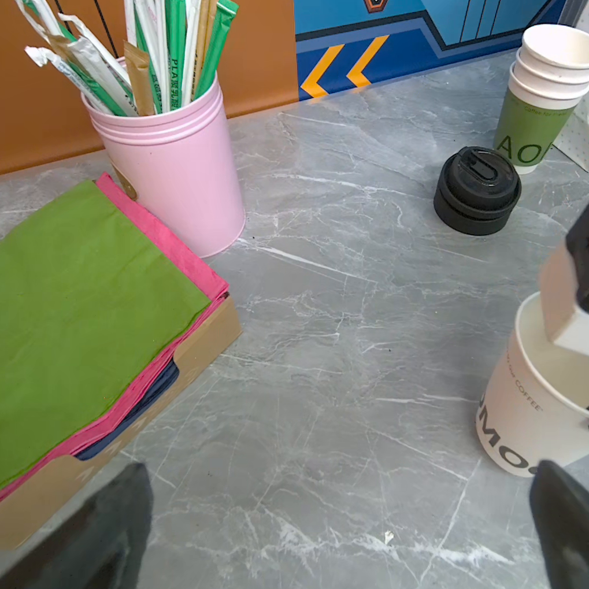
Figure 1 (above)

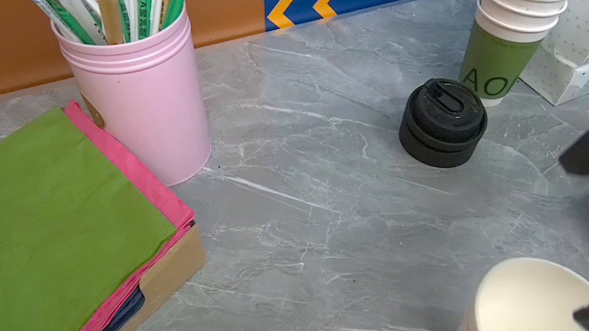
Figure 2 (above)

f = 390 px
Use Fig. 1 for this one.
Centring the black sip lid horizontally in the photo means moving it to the left.
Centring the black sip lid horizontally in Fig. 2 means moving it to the left.
